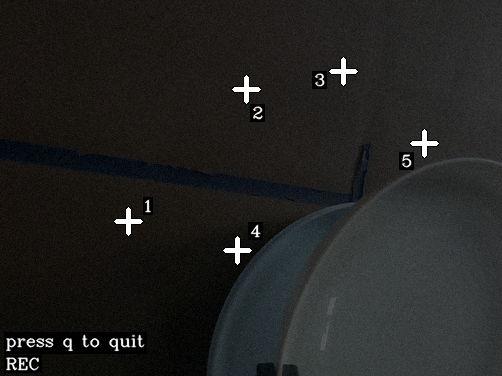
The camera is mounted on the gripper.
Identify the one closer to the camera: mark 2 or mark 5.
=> Mark 2
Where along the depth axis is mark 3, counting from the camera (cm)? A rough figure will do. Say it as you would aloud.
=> Twenty-four centimetres
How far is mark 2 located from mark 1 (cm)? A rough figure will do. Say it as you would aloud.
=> Ten centimetres
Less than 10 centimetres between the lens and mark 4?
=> No
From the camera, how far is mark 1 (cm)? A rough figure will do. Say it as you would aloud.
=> Twenty centimetres
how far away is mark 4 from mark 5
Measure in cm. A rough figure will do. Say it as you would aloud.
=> Sixteen centimetres
